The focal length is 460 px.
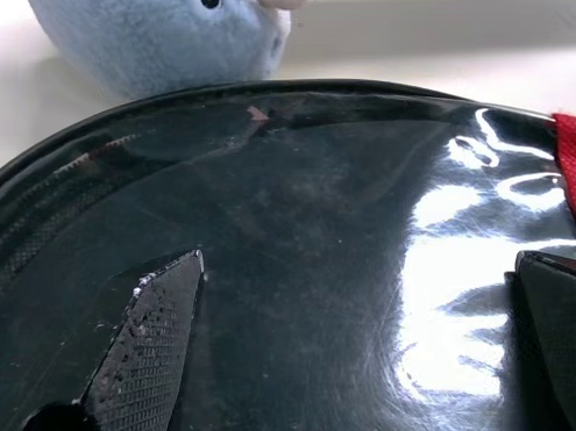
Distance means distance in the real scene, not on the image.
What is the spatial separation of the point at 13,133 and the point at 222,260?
89 millimetres

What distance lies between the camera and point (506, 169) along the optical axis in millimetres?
119

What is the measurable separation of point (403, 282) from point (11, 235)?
93 millimetres

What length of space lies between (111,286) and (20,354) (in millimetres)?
35

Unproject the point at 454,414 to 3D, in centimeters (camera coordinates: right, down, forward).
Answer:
(3.1, 3.8, 8.4)

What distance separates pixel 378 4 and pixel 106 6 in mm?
125

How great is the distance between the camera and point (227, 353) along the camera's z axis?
9.5cm

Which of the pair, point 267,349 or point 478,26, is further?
point 478,26

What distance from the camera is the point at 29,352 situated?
9.6 cm

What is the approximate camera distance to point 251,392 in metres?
0.089

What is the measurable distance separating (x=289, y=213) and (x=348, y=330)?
0.115ft

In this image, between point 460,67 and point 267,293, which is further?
point 460,67

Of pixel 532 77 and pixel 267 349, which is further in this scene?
pixel 532 77

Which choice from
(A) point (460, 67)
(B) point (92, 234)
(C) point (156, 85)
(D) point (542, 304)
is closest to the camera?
(D) point (542, 304)

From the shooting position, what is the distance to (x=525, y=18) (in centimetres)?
19.8

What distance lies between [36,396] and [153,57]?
10.5 centimetres

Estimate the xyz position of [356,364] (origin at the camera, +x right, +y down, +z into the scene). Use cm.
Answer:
(1.4, 3.0, 9.1)

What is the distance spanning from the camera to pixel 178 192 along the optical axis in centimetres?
12.5

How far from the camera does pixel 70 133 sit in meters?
0.125

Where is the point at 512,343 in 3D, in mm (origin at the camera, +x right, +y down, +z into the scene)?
(47, 27, 92)

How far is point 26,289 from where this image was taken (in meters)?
0.106

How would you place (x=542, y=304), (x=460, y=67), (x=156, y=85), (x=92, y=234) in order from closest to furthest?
1. (x=542, y=304)
2. (x=92, y=234)
3. (x=156, y=85)
4. (x=460, y=67)

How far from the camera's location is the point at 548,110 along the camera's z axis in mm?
154
